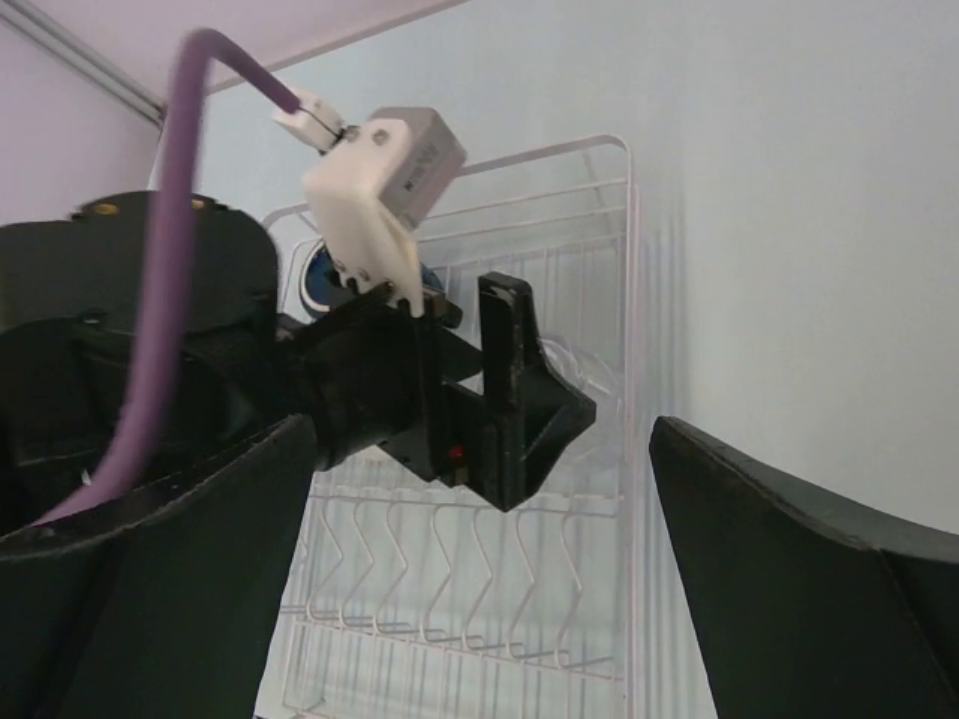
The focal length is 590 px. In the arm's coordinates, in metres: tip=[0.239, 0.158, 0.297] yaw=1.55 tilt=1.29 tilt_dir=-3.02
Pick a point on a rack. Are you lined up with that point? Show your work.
Rack: at (435, 602)
Where the gripper would land, going straight down: (684, 525)
Offset right in the picture ≈ -0.186 m
Offset up in the picture ≈ -0.047 m
Picture right, in the arm's axes = (cos(yaw), sin(yaw)) = (cos(1.55), sin(1.55)) = (0.021, 1.000)
Picture up, in the arm's axes = (-sin(yaw), cos(yaw)) = (-1.000, 0.021)
Move = offset right * picture right + offset up * picture up = -0.186 * (0.021, 1.000) + (-0.047) * (-1.000, 0.021) = (0.043, -0.187) m
Target = tip + move = (0.239, 0.158) + (0.043, -0.187) = (0.282, -0.029) m
Distance to move = sqrt(0.043^2 + (-0.187)^2) = 0.192 m
Lined up (within 0.02 m)? 0.192 >= 0.02, so no
